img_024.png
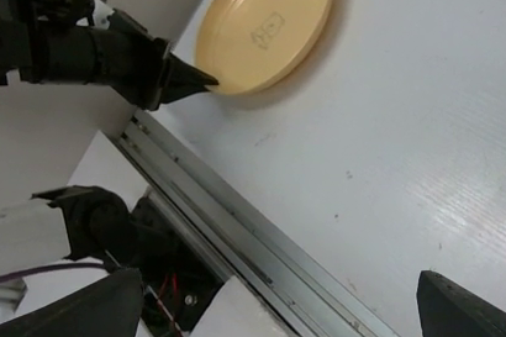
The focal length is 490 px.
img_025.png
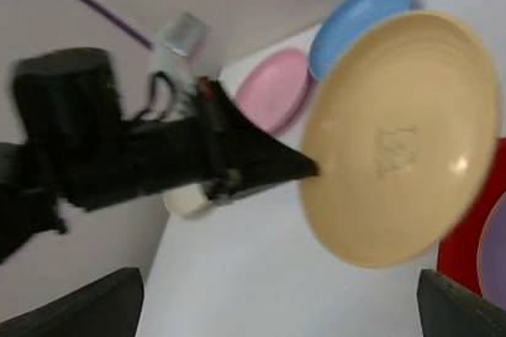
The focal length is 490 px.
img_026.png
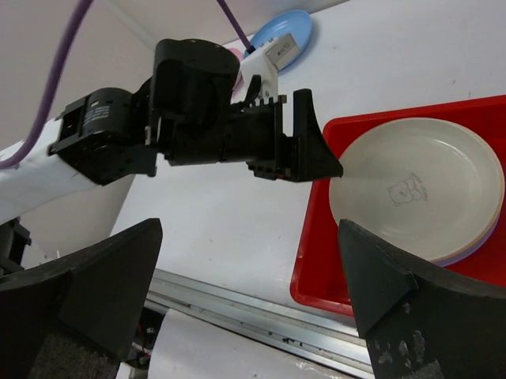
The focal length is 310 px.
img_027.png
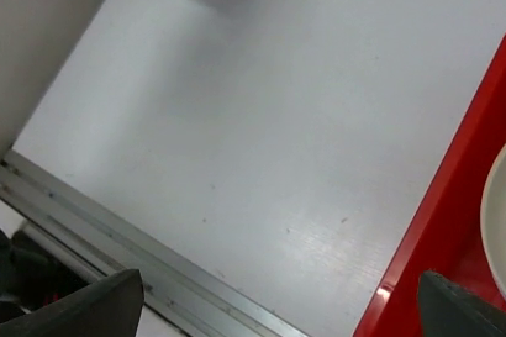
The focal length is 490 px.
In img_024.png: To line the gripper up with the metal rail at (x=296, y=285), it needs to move 0.5 centimeters to the right.
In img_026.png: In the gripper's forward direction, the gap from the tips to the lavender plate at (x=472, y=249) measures 8.9 centimeters.
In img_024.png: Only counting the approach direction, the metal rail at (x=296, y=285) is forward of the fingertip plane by 16.5 centimeters.
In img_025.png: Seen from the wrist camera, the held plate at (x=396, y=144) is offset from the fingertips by 8.4 centimeters to the right.
